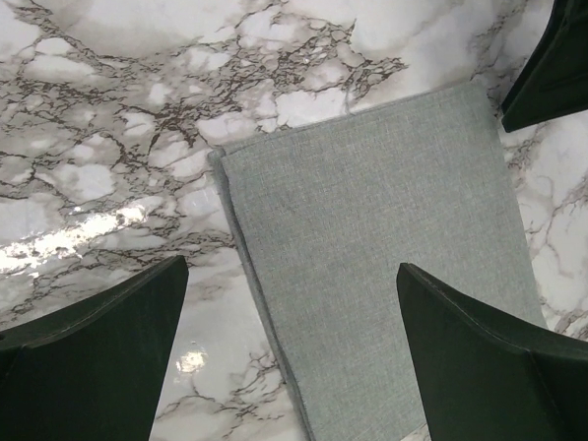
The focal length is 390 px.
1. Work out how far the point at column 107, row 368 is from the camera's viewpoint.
Roughly 9.4 cm.
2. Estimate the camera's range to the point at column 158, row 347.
Roughly 12.5 cm.
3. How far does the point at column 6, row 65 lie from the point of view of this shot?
Roughly 22.0 cm.
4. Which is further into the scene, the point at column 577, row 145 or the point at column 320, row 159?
The point at column 577, row 145.
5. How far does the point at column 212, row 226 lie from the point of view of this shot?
Roughly 25.8 cm.
